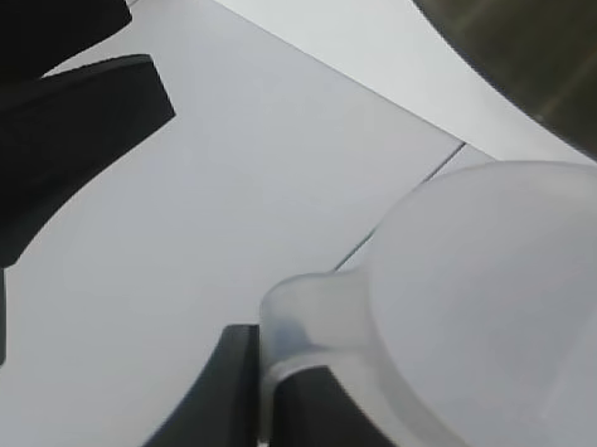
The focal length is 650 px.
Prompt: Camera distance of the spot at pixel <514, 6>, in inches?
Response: 7.6 inches

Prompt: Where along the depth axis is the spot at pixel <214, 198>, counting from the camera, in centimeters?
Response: 52.4 centimeters

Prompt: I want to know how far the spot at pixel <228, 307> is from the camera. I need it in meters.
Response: 0.463 meters

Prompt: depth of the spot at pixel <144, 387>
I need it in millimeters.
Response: 444 millimeters

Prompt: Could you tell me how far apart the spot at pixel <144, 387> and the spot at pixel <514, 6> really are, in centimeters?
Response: 34.9 centimeters

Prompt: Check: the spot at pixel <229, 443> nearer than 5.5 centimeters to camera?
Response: Nope

